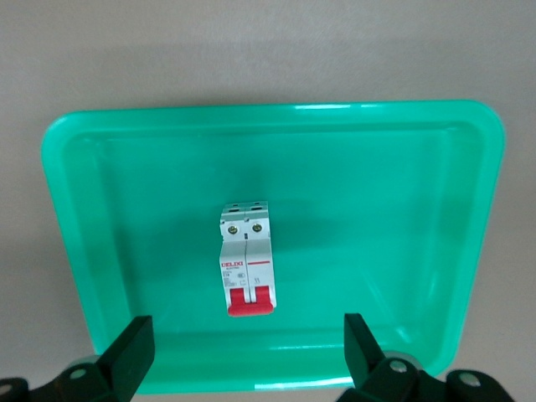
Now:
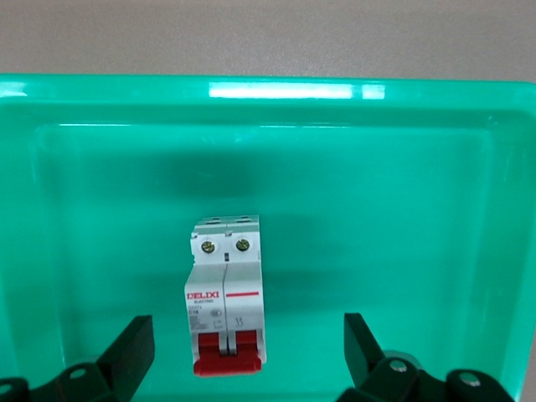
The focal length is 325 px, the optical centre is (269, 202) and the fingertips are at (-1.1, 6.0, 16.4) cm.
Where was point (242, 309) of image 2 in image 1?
[259, 272]
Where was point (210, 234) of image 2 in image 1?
[233, 220]
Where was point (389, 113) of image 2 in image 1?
[366, 125]
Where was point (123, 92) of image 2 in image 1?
[163, 121]
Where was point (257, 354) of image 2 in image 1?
[270, 301]
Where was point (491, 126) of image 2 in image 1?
[447, 129]
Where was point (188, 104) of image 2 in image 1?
[211, 127]
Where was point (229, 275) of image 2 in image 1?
[249, 249]
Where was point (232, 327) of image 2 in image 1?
[252, 284]
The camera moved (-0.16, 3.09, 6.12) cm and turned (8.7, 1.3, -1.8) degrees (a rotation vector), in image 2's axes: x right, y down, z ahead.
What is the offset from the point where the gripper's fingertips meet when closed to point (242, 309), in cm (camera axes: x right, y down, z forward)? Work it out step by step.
Match in image 1: (259, 272)
Lens distortion: small
Without the rotation = (259, 272) rotated by (-8.7, -1.3, 1.8) degrees = (248, 325)
Disparity in y = 325 − 309 = 16 px
Pixels from centre = 325 − 202 = 123 px
Depth = (focal length × move down − pixels from centre × move ahead) ÷ disparity = (325 × 3.09 − 123 × 6.12) ÷ 16 = (1004.25 − 752.76) ÷ 16 = 251.49 ÷ 16 = 15.7 cm
Right of the camera = (x − centre x) × depth ÷ focal length = (242 − 269) × 15.7 ÷ 325 = -1.3 cm
Down from the camera = (y − centre y) × depth ÷ focal length = (309 − 202) × 15.7 ÷ 325 = 5.2 cm
Offset = (right, down, depth) − fingertips = (-1.3, 5.2, 15.7) − (-1.1, 6.0, 16.4) = (-0.2, -0.8, -0.7) cm
Between the fingers? yes
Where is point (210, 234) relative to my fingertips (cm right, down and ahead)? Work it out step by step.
Match in image 1: (233, 220)
Lens distortion: small
Without the rotation = (233, 220) rotated by (-8.7, -1.3, 1.8) degrees = (223, 269)
Disparity in y = 269 − 234 = 35 px
Pixels from centre = 269 − 202 = 67 px
Depth = (focal length × move down − pixels from centre × move ahead) ÷ disparity = (325 × 3.09 − 67 × 6.12) ÷ 35 = (1004.25 − 410.04) ÷ 35 = 594.21 ÷ 35 = 17.0 cm
Right of the camera = (x − centre x) × depth ÷ focal length = (210 − 269) × 17.0 ÷ 325 = -3.1 cm
Down from the camera = (y − centre y) × depth ÷ focal length = (234 − 202) × 17.0 ÷ 325 = 1.7 cm
Offset = (right, down, depth) − fingertips = (-3.1, 1.7, 17.0) − (-1.1, 6.0, 16.4) = (-2.0, -4.3, 0.6) cm
Between the fingers? no
